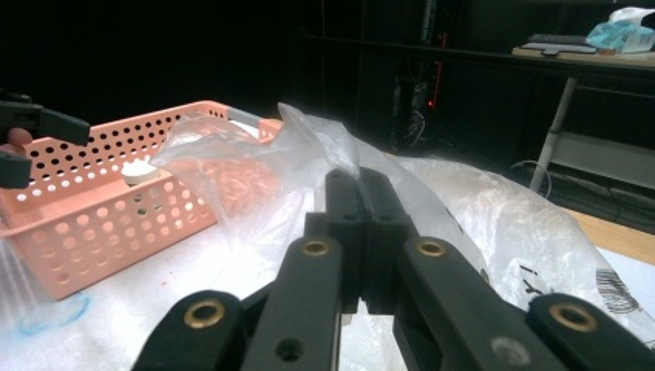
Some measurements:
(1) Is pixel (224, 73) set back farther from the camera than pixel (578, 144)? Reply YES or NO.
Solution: NO
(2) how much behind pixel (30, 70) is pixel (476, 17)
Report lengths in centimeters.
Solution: 90.7 cm farther.
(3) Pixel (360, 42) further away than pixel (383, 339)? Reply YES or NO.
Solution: YES
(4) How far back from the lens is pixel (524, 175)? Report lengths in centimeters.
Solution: It's 162.4 cm away.
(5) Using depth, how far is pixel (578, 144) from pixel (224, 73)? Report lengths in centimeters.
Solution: Approximately 144.8 cm.
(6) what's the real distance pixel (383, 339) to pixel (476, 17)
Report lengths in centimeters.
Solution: roughly 188.2 cm
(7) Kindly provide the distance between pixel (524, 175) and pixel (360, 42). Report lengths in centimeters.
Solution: About 107.0 cm apart.
